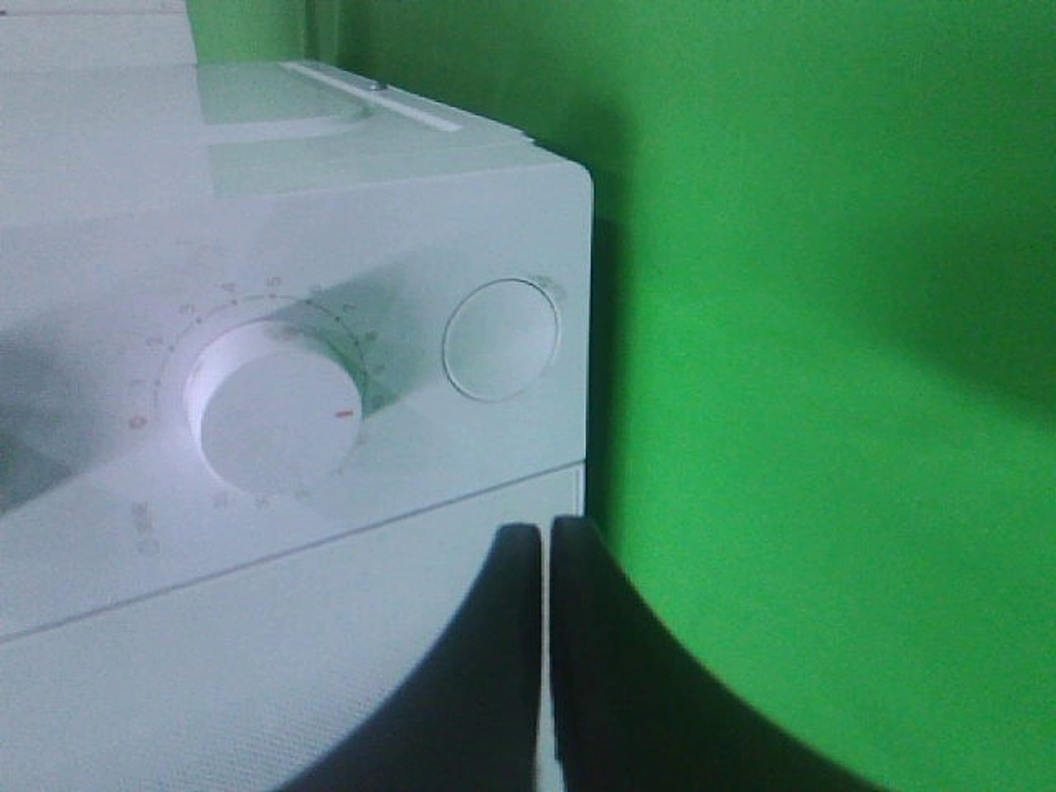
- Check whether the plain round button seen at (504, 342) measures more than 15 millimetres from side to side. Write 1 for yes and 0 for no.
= 1
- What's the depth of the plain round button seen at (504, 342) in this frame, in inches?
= 8.8
